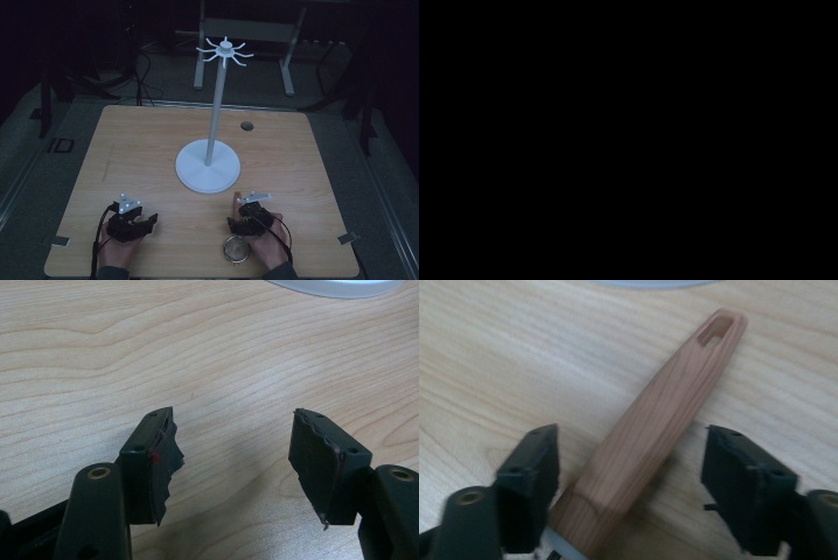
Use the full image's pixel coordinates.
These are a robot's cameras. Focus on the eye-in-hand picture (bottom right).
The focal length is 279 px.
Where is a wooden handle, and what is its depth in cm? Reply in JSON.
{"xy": [653, 430], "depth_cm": 10.9}
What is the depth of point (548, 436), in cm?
8.6
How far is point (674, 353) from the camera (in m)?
0.122
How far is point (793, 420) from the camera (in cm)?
12.1
